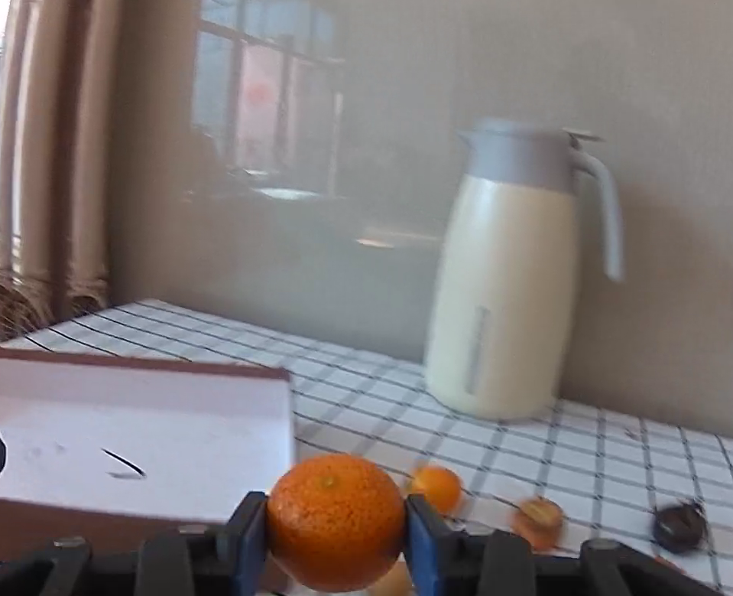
Depth order question: does point (x=48, y=296) come after point (x=624, y=377) going away from the camera?
Yep
I want to know how far point (x=105, y=164) is from the camera. [centimeters]
77 cm
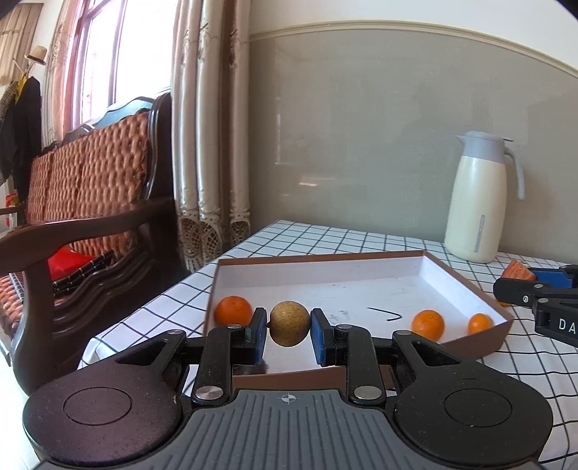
Depth order question: does point (x=359, y=343) come after point (x=102, y=340) going away from the camera?
Nope
I want to know how far point (x=470, y=147) is from the camera. [centimeters]
44 cm
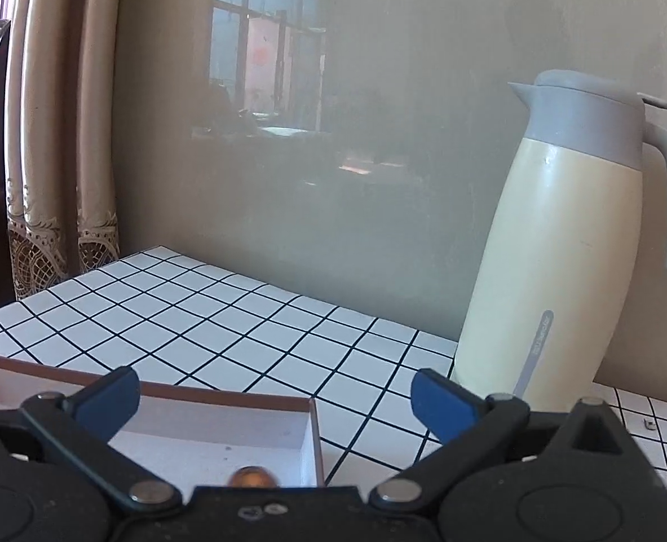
Depth order question: does point (x=268, y=253) come after point (x=512, y=58) going away from the camera?
Yep
I want to know how far point (x=358, y=216) is from the camera. [centimeters]
47 cm
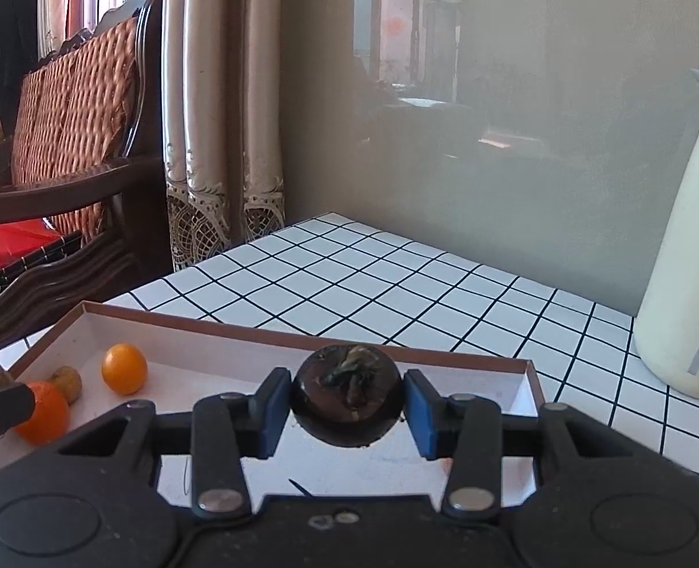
Depth order question: does point (x=574, y=114) come after point (x=680, y=318) going away from the camera?
Yep
I want to know how far point (x=83, y=216) is from the camera. [centimeters]
76 cm
